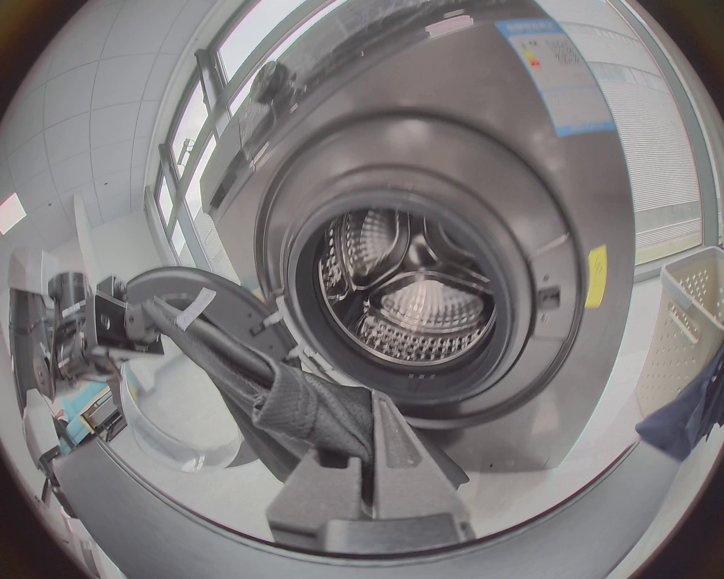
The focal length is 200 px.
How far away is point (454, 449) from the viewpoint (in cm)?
29.9

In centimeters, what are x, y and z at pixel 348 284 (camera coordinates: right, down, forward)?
(-4.3, -1.7, 61.9)

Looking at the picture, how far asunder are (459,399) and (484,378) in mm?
60

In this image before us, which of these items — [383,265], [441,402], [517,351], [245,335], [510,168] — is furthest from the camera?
[383,265]

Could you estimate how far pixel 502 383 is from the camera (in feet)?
0.667

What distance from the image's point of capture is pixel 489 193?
0.137 metres

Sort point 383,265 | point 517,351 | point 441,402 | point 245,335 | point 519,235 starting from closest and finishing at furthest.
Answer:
point 519,235 < point 517,351 < point 441,402 < point 245,335 < point 383,265

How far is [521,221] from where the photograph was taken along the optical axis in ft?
0.436

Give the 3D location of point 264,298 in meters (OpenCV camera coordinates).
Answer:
(-0.188, 0.016, 0.353)

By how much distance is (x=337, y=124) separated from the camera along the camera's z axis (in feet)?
0.516

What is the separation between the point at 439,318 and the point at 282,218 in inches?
18.15

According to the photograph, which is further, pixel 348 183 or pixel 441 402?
pixel 441 402

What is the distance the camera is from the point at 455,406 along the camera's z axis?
0.258 metres

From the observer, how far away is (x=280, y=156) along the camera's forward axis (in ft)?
0.652

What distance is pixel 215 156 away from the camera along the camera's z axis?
248 mm

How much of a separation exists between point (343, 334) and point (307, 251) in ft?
0.626

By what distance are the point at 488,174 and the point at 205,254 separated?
9.077ft

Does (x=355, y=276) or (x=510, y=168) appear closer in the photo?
(x=510, y=168)

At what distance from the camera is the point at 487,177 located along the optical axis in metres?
0.131

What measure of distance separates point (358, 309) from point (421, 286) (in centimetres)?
19.4

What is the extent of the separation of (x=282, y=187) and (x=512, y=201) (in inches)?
10.05

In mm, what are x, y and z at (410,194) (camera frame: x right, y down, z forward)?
(43, -86, 164)

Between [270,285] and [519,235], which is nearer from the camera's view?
[519,235]
